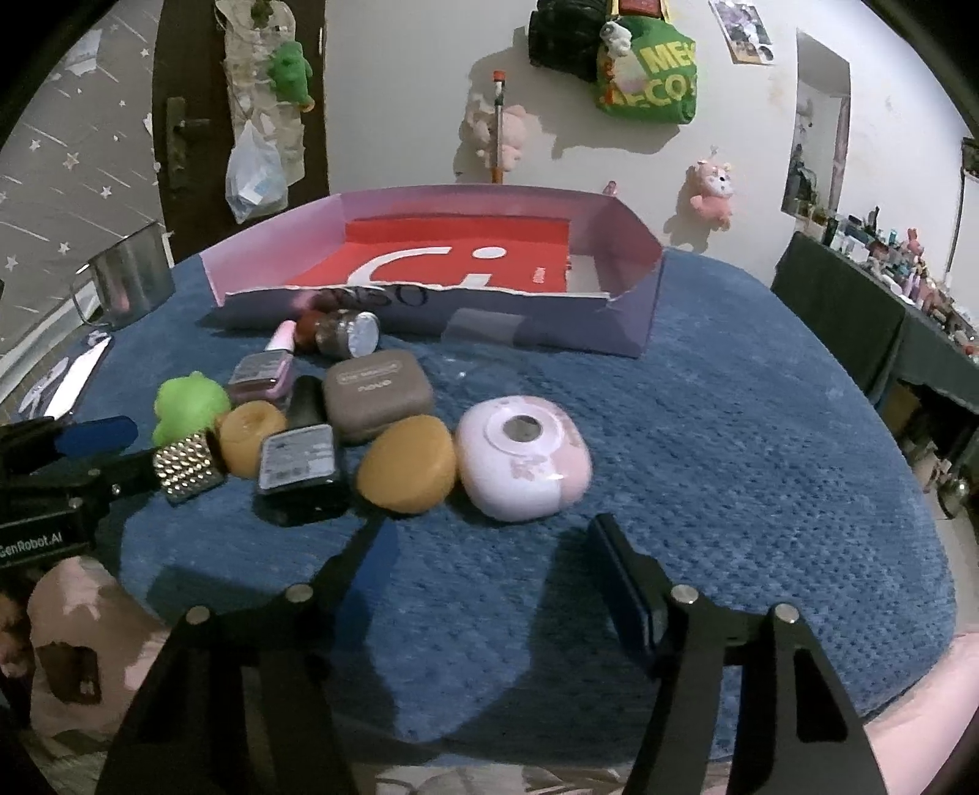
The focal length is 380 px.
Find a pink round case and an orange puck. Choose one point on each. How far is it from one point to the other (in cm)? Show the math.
Pink round case: at (524, 456), depth ~ 12.2 cm
Orange puck: at (407, 462), depth ~ 12.1 cm
Difference in the image plane ~ 3.8 cm
Depth difference = 12.2 - 12.1 = 0.1 cm
Distance = sqrt(difference in the image plane**2 + depth difference**2) = sqrt(3.8**2 + 0.1**2) = 3.8 cm
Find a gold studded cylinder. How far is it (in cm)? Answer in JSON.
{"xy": [187, 468], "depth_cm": 12.1}
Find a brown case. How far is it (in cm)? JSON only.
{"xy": [377, 395], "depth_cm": 15.5}
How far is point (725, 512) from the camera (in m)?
0.129
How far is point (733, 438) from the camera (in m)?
0.160
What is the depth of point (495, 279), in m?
0.294
